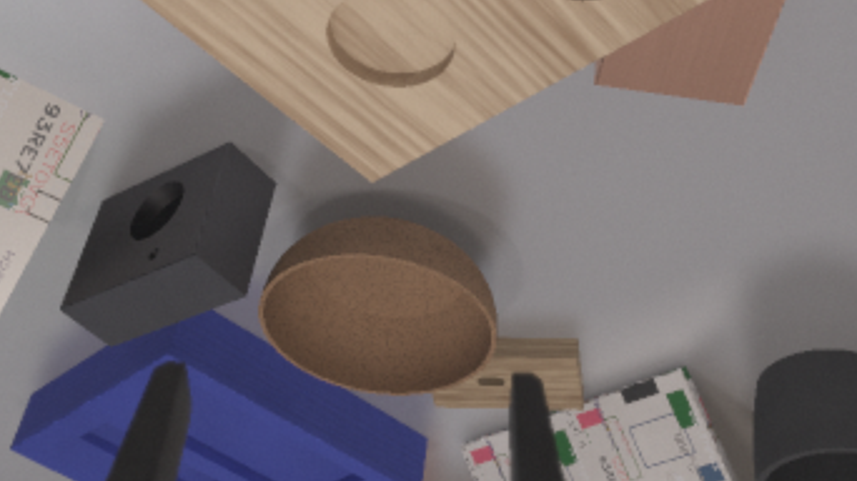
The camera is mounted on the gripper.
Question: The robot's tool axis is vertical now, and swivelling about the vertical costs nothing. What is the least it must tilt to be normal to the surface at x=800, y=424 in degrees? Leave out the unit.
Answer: 89

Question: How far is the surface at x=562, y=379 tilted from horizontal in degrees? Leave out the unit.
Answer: 0

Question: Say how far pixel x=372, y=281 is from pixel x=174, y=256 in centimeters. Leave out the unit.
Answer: 9

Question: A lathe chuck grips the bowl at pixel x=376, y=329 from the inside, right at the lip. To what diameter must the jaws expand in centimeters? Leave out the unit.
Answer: 8

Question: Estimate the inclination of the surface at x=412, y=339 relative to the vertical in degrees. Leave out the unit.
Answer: 37

